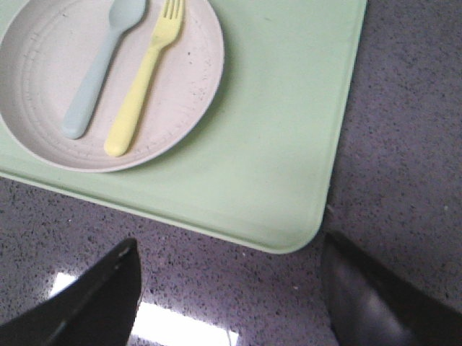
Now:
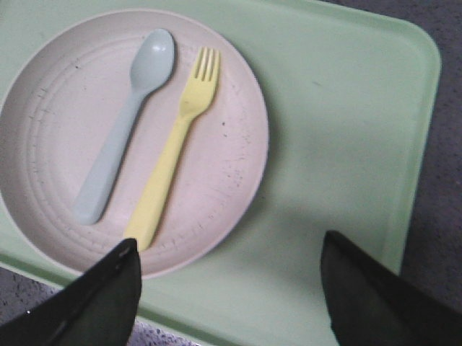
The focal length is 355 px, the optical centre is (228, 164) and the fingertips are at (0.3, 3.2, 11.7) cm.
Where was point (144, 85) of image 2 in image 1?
[121, 24]
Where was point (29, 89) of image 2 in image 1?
[23, 33]
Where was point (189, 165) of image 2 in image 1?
[160, 88]
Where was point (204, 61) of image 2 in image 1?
[171, 2]
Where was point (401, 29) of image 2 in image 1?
out of view
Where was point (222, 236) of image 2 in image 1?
[183, 135]
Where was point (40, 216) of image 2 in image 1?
[33, 133]
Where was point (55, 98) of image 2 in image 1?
[46, 41]
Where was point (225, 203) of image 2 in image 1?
[191, 114]
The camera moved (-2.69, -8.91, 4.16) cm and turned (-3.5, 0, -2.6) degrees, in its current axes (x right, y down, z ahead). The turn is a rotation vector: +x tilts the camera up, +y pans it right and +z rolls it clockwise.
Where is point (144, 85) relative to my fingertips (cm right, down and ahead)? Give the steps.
In image 1: (121, 24)
Lens distortion: small
With the camera's turn undone = (121, 24) rotated by (3.5, 0, 2.6) degrees = (125, -7)
Disparity in y = -7 − 85 = -92 px
Pixels from centre = -7 − 164 = -171 px
Depth = (focal length × move down − pixels from centre × move ahead) ÷ disparity = (355 × (-8.91) − (-171) × 4.16) ÷ (-92) = (-3163.05 − (-711.36)) ÷ (-92) = -2451.69 ÷ (-92) = 26.6 cm
Right of the camera = (x − centre x) × depth ÷ focal length = (144 − 228) × 26.6 ÷ 355 = -6.3 cm
Down from the camera = (y − centre y) × depth ÷ focal length = (85 − 164) × 26.6 ÷ 355 = -5.9 cm
Offset = (right, down, depth) − fingertips = (-6.3, -5.9, 26.6) − (0.3, 3.2, 11.7) = (-6.6, -9.1, 14.9) cm
If I closed now, would that point be between the fingertips? no
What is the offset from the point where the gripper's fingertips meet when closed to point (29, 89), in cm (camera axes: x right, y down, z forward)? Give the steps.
In image 1: (23, 33)
Lens distortion: small
With the camera's turn undone = (23, 33) rotated by (3.5, 0, 2.6) degrees = (25, -2)
Disparity in y = -2 − 89 = -91 px
Pixels from centre = -2 − 164 = -166 px
Depth = (focal length × move down − pixels from centre × move ahead) ÷ disparity = (355 × (-8.91) − (-166) × 4.16) ÷ (-91) = (-3163.05 − (-690.56)) ÷ (-91) = -2472.49 ÷ (-91) = 27.2 cm
Right of the camera = (x − centre x) × depth ÷ focal length = (29 − 228) × 27.2 ÷ 355 = -15.2 cm
Down from the camera = (y − centre y) × depth ÷ focal length = (89 − 164) × 27.2 ÷ 355 = -5.7 cm
Offset = (right, down, depth) − fingertips = (-15.2, -5.7, 27.2) − (0.3, 3.2, 11.7) = (-15.5, -8.9, 15.5) cm
If I closed now, would that point be between the fingertips? no
